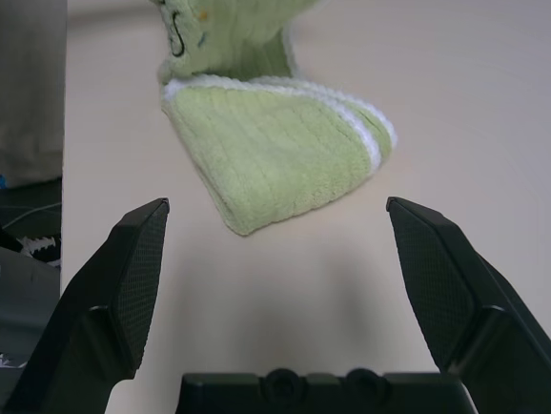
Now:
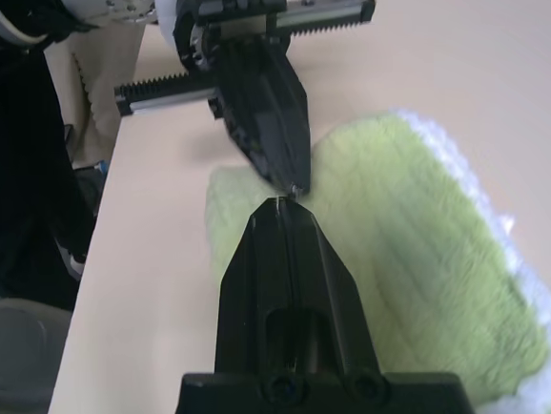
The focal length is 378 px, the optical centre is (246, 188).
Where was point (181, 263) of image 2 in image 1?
[151, 142]
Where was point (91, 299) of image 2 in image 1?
[86, 168]
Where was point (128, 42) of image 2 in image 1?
[23, 49]
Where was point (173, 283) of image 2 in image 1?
[148, 153]
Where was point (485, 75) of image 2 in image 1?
[340, 29]
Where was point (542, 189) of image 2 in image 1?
[375, 83]
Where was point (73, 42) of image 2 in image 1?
out of view
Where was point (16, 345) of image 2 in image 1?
out of view
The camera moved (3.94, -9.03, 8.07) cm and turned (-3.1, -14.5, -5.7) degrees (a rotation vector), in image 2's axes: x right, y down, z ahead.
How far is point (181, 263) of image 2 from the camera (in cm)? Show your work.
In image 1: (151, 142)
Lens distortion: small
With the camera's turn undone = (151, 142) rotated by (3.1, 14.5, 5.7) degrees = (254, 118)
Disparity in y = 118 - 263 = -145 px
Pixels from centre = 118 - 188 = -70 px
Depth = (focal length * move down - pixels from centre * move ahead) / disparity = (378 * (-9.03) - (-70) * 8.07) / (-145) = (-3413.34 - (-564.9)) / (-145) = -2848.44 / (-145) = 19.6 cm
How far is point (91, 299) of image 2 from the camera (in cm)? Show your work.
In image 1: (86, 168)
Lens distortion: small
With the camera's turn undone = (86, 168) rotated by (3.1, 14.5, 5.7) degrees = (193, 139)
Disparity in y = 139 - 299 = -160 px
Pixels from centre = 139 - 188 = -49 px
Depth = (focal length * move down - pixels from centre * move ahead) / disparity = (378 * (-9.03) - (-49) * 8.07) / (-160) = (-3413.34 - (-395.43)) / (-160) = -3017.91 / (-160) = 18.9 cm
